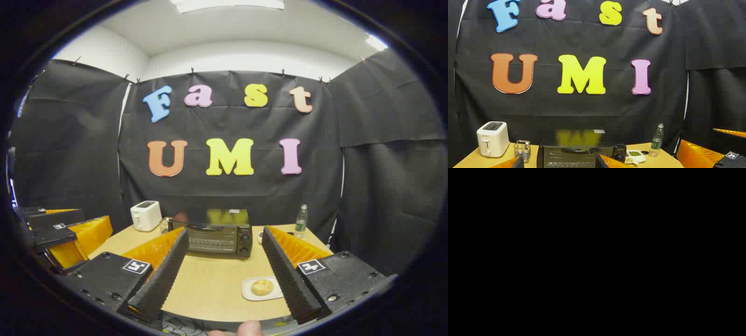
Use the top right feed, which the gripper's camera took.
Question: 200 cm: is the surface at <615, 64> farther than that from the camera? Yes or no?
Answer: no

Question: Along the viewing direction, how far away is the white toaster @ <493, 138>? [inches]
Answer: 21.3 in

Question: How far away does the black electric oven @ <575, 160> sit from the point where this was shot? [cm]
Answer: 48.4 cm

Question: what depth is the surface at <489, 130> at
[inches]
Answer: 21.7 in

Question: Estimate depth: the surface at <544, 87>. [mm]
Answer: 928 mm

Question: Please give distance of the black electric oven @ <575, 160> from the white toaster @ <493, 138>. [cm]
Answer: 38.6 cm

